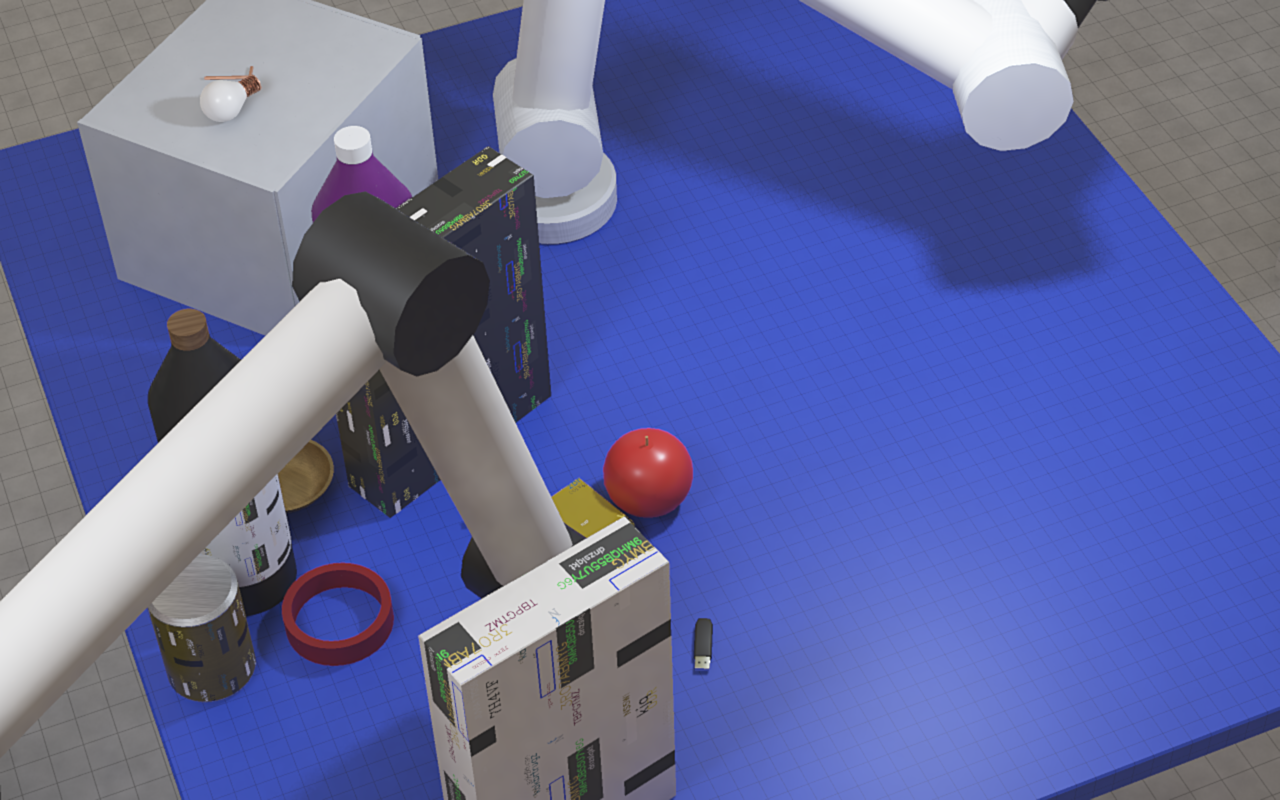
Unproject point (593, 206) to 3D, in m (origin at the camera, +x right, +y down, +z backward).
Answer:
(-0.045, -0.189, -2.332)

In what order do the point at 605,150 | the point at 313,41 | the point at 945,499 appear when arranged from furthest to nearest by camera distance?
the point at 605,150
the point at 313,41
the point at 945,499

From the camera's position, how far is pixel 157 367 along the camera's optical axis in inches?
88.38

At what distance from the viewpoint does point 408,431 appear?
2.060 meters

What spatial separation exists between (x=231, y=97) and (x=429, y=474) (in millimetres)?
387

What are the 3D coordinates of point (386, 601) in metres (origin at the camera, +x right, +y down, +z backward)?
(-0.214, 0.170, -2.014)

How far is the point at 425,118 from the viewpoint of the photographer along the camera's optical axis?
7.601 ft

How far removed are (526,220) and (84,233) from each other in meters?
0.571

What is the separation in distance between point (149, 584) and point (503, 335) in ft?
2.309

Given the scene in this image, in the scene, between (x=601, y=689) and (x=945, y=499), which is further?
(x=945, y=499)

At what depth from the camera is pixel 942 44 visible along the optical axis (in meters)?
2.064

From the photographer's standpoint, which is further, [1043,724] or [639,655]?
[1043,724]

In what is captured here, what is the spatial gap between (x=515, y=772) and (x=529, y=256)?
516 millimetres

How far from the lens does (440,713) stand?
169.4 cm

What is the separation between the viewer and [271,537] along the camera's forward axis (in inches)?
78.36

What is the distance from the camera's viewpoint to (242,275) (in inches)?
87.44

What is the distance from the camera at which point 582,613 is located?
1.659 meters
